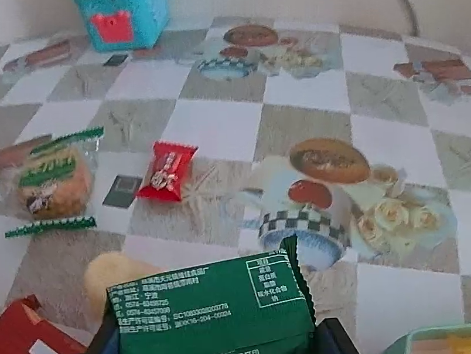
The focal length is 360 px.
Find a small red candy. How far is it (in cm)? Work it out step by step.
Position in the image: (165, 171)
Edge pixels: (148, 166), (188, 179)
Apparent size = sqrt((188 - 148)^2 + (179 - 166)^2) = 42 px
Physical size: about 2.5 cm
Depth = focal length * physical size / apparent size = 360 * 2.5 / 42 = 21.4 cm
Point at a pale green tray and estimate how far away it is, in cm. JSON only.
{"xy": [405, 341], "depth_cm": 13.2}
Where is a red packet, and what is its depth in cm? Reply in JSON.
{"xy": [17, 344], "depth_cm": 14.9}
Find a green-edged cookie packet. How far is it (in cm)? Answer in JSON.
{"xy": [53, 179], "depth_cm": 20.9}
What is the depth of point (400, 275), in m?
0.179
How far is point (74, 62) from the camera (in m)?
0.329
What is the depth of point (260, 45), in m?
0.310
